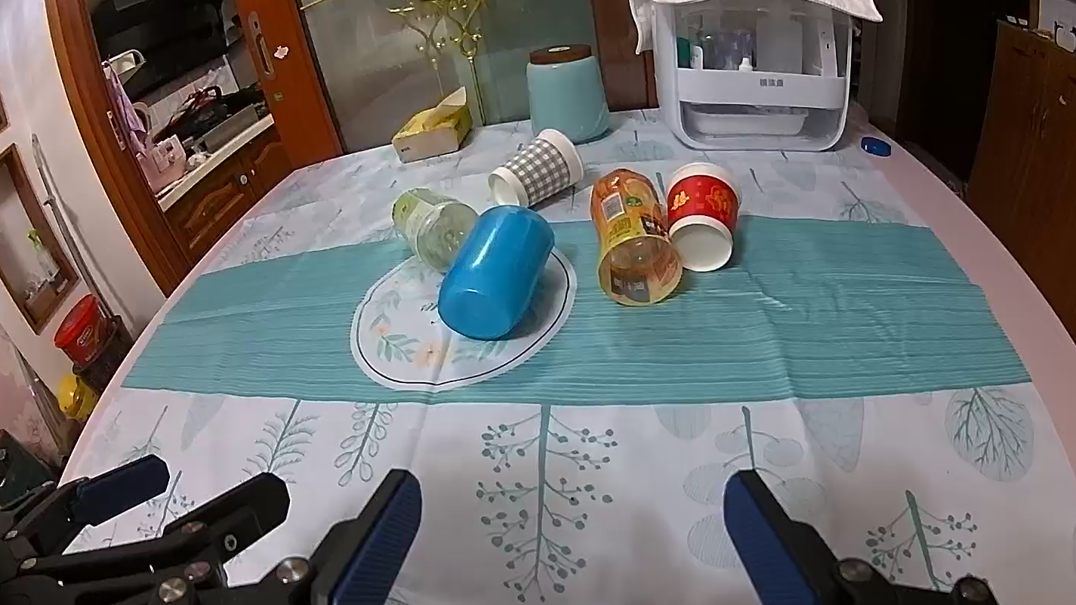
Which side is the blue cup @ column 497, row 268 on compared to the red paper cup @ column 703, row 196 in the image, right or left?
left

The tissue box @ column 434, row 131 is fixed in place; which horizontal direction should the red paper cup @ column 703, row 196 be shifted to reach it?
left

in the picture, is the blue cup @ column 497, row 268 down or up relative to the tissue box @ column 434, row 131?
down

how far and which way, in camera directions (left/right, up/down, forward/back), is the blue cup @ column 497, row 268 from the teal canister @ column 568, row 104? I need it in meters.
0.05 left / 0.27 down / 0.24 back

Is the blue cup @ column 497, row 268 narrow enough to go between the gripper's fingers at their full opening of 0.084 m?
yes

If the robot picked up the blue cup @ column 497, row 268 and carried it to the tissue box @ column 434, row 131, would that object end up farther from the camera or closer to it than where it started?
farther

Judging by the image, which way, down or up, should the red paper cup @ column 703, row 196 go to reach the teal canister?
up

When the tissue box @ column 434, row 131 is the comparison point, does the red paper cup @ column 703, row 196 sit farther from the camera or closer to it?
closer

